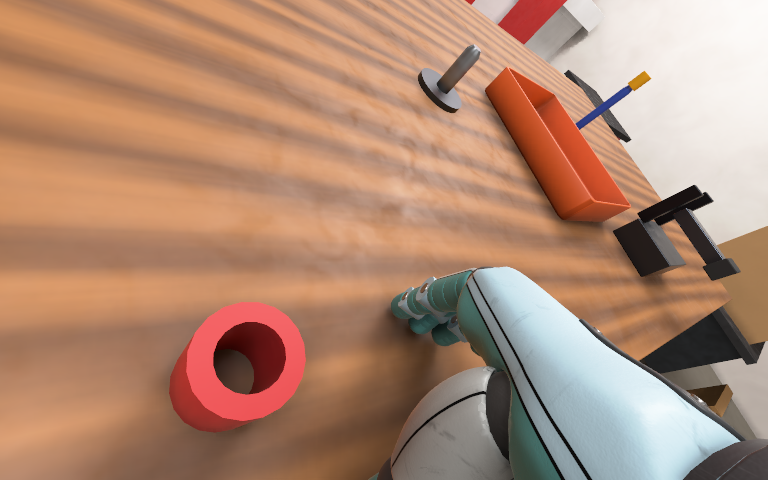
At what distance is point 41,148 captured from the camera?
0.505ft

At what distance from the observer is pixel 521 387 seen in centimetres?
8.1

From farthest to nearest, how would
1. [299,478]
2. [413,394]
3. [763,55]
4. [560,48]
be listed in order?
1. [560,48]
2. [763,55]
3. [413,394]
4. [299,478]

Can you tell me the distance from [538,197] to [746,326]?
7.274ft

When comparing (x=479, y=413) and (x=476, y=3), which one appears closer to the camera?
(x=479, y=413)

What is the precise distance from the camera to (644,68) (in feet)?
12.294

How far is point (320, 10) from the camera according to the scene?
37.6 centimetres

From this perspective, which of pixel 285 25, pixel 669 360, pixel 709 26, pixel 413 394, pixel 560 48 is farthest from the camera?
pixel 560 48

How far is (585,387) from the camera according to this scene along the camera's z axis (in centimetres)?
7.1

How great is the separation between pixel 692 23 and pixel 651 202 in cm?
400.1

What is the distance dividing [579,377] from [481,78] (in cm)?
62.9

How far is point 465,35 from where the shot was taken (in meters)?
0.683

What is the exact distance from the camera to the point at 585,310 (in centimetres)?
39.2

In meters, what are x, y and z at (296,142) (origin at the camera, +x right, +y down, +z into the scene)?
(-0.065, -0.072, 0.252)

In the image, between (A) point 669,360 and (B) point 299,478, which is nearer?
(B) point 299,478

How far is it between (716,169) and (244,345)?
458.2 centimetres

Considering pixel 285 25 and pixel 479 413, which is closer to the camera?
pixel 479 413

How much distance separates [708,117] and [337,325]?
465.6 centimetres

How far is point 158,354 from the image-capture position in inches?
5.59

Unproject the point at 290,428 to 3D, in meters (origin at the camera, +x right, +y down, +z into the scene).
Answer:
(-0.043, 0.087, 0.157)

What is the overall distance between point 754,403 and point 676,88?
10.123 feet

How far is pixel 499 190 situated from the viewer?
0.417m

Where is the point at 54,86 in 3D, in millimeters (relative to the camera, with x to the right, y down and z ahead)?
(-165, -77, 171)
